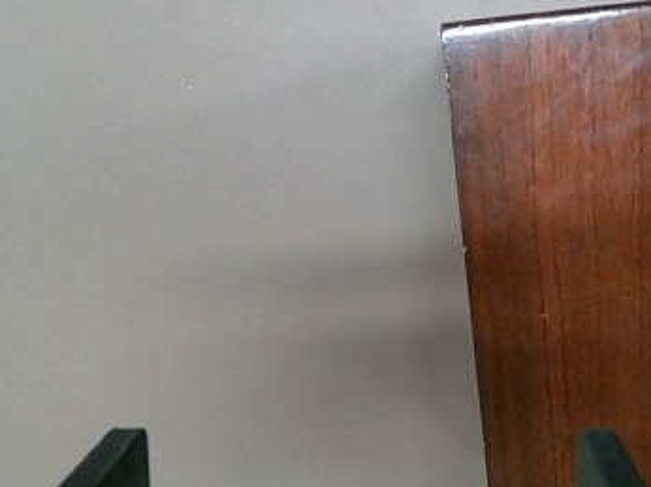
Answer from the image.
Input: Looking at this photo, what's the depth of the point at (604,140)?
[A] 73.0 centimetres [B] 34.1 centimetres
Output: [B]
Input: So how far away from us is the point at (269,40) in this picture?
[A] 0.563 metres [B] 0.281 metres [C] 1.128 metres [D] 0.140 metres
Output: [A]
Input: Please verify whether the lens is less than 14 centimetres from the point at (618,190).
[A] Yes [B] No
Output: [B]
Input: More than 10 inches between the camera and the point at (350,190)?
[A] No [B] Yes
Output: [B]
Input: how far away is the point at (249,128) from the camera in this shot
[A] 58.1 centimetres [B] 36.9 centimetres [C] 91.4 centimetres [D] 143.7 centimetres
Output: [A]
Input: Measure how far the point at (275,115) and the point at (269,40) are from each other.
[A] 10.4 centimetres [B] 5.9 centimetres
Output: [B]
